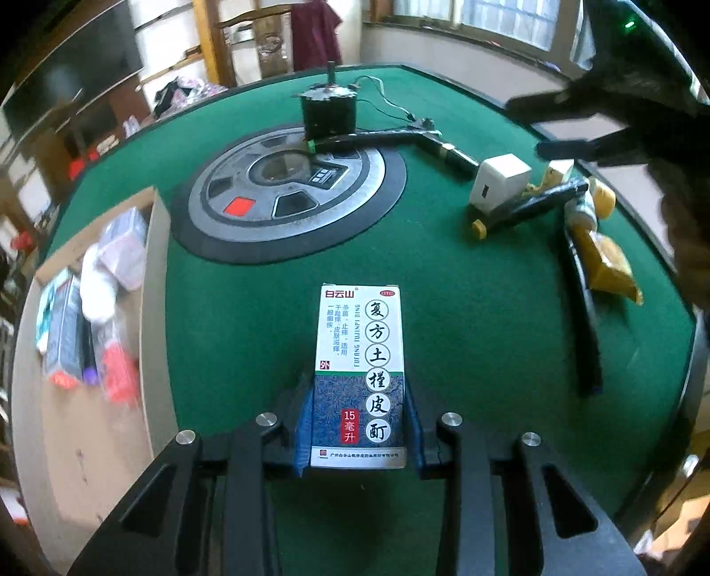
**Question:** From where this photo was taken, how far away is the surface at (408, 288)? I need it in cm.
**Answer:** That's 16.2 cm.

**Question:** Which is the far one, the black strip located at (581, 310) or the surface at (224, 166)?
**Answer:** That would be the surface at (224, 166).

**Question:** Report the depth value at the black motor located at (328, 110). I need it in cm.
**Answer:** 21.3 cm, roughly.

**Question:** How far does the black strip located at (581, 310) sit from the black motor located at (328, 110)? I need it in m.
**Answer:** Around 0.278 m.

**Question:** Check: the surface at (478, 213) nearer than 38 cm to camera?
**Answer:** Yes.

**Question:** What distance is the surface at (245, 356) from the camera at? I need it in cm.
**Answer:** About 14.0 cm from the camera.

